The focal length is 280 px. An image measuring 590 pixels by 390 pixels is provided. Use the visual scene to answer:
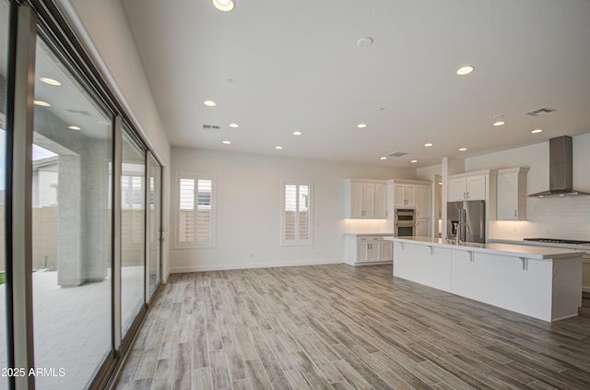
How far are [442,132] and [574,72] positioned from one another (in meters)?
2.20

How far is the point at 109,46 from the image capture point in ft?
5.89

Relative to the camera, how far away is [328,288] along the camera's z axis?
17.5 feet

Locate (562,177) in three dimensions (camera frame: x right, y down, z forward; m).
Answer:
(5.19, -0.34, 5.35)

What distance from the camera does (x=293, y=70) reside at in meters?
2.96

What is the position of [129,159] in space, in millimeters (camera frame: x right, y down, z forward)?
(-1842, -390, 3072)

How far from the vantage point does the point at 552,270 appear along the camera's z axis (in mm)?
3752

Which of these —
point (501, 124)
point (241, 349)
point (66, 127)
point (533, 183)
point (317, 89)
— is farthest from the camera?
point (533, 183)

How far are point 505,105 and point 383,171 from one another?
16.9 ft

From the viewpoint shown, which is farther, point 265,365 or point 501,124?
point 501,124

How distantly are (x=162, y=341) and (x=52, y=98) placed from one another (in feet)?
8.76

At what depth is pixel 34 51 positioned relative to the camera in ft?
3.90

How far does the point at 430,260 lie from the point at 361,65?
4.29 m

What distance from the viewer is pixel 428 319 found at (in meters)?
3.76

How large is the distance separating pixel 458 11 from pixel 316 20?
1.05 meters

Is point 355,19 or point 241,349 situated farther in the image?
point 241,349

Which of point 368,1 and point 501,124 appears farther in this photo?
point 501,124

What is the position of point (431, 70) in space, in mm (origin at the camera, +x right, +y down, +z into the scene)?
(1433, -1302, 2889)

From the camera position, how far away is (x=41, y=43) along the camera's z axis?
51.4 inches

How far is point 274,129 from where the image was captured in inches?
201

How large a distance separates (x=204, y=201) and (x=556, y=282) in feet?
21.8

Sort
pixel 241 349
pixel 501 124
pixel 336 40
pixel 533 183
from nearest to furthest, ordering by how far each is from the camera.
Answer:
pixel 336 40, pixel 241 349, pixel 501 124, pixel 533 183

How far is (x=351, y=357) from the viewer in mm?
2758
